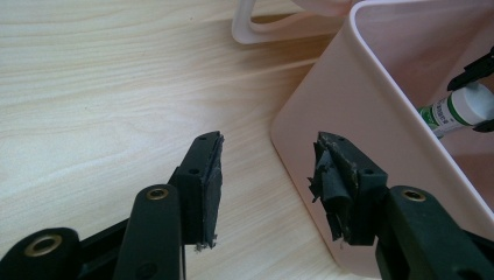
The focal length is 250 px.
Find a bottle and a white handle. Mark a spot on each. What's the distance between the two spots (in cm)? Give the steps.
Bottle: pixel (464, 110), depth ≈ 23.2 cm
White handle: pixel (305, 25), depth ≈ 27.3 cm
Difference in the image plane ≈ 16.8 cm
Depth difference = 27.3 - 23.2 = 4.1 cm
Distance = sqrt(difference in the image plane^2 + depth difference^2) = sqrt(16.8^2 + 4.1^2) = 17.3 cm
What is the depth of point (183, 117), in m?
0.218
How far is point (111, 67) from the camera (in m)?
0.218
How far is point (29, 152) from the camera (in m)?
0.173
